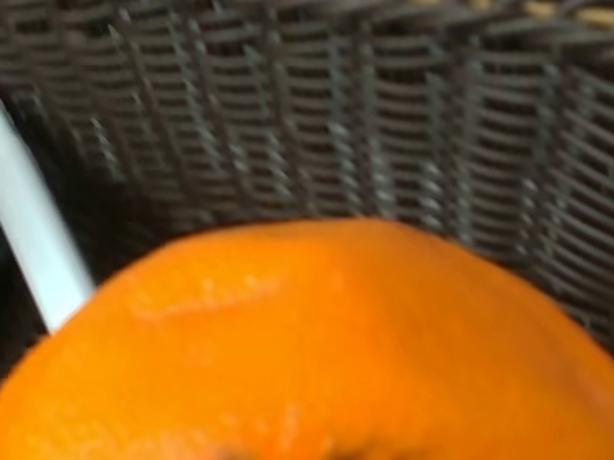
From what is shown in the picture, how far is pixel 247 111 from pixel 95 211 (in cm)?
7.9

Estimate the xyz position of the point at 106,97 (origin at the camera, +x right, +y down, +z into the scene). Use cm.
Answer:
(-5.4, -3.6, 27.0)

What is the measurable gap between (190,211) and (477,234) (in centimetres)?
8.8

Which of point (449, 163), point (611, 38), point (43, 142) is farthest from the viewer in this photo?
point (43, 142)

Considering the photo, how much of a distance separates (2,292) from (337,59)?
0.13 meters

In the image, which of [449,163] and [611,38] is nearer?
[611,38]

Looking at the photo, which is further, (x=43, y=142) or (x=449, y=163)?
(x=43, y=142)

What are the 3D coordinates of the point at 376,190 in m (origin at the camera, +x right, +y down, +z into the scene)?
(0.018, -0.010, 0.258)

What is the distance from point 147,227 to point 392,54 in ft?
0.38

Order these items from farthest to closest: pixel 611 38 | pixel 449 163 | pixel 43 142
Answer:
pixel 43 142 > pixel 449 163 > pixel 611 38

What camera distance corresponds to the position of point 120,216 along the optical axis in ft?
1.00

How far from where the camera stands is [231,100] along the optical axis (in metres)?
0.25

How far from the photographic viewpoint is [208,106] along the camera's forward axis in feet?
0.84

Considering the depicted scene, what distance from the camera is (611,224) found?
228 mm

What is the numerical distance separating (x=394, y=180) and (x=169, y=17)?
0.07 m

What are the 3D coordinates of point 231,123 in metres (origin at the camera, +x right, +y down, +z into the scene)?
(-0.020, -0.028, 0.259)

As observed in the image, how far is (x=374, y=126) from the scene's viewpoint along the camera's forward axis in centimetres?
23.8

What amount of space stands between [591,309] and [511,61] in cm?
7.4

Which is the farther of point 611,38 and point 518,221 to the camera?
point 518,221

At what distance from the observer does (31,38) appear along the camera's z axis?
26.3 centimetres

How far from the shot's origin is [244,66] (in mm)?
240

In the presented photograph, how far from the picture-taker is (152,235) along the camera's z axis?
0.992 feet

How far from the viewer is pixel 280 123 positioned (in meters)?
0.25
